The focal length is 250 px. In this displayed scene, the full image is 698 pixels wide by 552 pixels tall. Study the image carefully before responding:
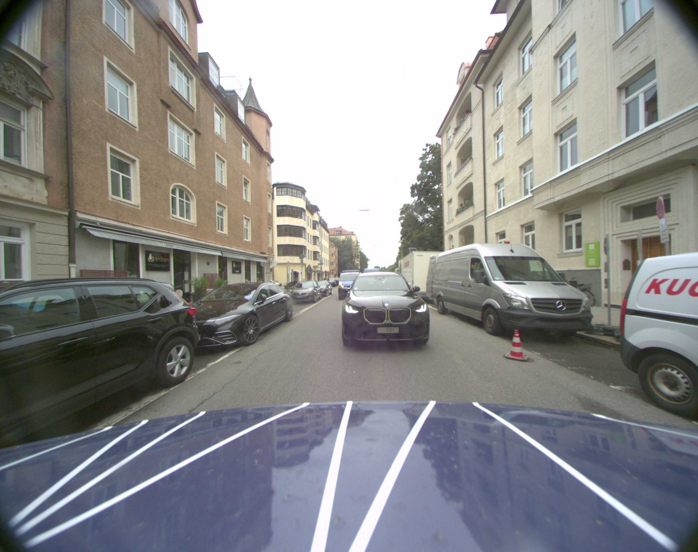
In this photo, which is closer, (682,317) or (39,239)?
(682,317)

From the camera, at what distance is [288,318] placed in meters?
8.95

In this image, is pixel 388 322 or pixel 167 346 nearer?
pixel 167 346

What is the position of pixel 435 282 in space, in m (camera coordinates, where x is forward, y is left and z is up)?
(10.61, -3.67, -0.17)

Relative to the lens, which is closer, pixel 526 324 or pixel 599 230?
pixel 526 324

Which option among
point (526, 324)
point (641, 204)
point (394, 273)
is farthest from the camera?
point (394, 273)

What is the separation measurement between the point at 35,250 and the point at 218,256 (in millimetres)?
8663

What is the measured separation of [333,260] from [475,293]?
234 feet

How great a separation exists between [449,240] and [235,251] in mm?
21760

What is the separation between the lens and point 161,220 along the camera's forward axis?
11.9 meters

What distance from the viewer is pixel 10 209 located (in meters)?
6.75

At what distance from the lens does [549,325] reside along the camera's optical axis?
17.3 ft

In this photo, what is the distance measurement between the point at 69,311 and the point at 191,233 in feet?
43.7

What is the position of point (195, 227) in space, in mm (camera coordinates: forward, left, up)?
(14412, 9091, 3029)

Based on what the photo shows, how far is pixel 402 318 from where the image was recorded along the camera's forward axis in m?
4.80

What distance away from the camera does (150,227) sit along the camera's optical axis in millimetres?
11334

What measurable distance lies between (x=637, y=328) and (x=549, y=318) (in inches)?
94.8

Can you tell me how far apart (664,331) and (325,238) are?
65010 millimetres

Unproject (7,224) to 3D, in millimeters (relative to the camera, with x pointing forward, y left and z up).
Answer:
(6728, 9422, 1478)

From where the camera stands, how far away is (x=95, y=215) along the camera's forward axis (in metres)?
8.99

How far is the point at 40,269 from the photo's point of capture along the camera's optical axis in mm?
7412

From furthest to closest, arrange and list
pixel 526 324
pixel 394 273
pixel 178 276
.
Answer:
1. pixel 394 273
2. pixel 178 276
3. pixel 526 324

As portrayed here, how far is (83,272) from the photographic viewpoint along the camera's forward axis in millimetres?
8587
